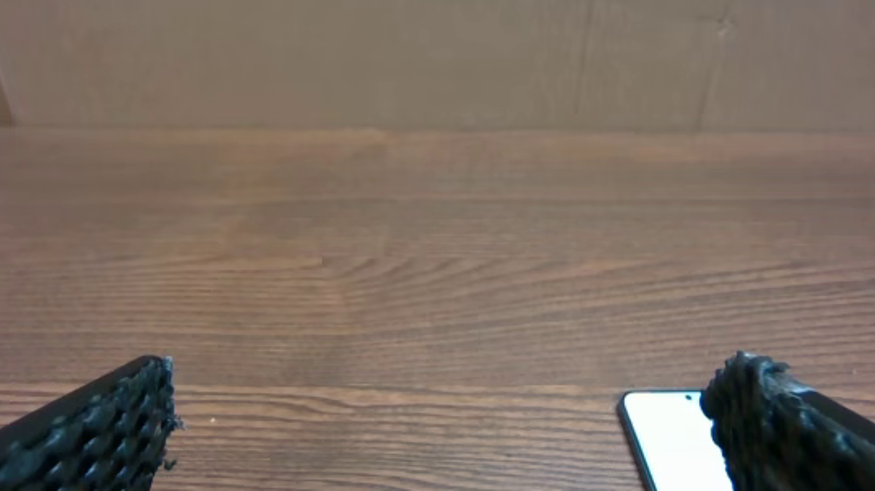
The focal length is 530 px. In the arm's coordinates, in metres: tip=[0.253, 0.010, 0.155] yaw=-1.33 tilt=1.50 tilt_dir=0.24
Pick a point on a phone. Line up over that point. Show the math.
Phone: at (666, 423)
Where the gripper would land: below the image
Offset right in the image ≈ 0.129 m
Offset up in the image ≈ 0.113 m
Image right, in the arm's axes = (cos(yaw), sin(yaw)) = (cos(-1.33), sin(-1.33)) = (0.238, -0.971)
Image up, in the arm's axes = (-sin(yaw), cos(yaw)) = (0.971, 0.238)
Move = offset right × image right + offset up × image up = 0.129 × (0.238, -0.971) + 0.113 × (0.971, 0.238) = (0.140, -0.098) m
New position = tip + move = (0.253, 0.010) + (0.140, -0.098) = (0.393, -0.088) m
Length of the move = √(0.140² + (-0.098)²) = 0.171 m
Lined up before moving (within 0.02 m)? 0.171 ≥ 0.02, so no
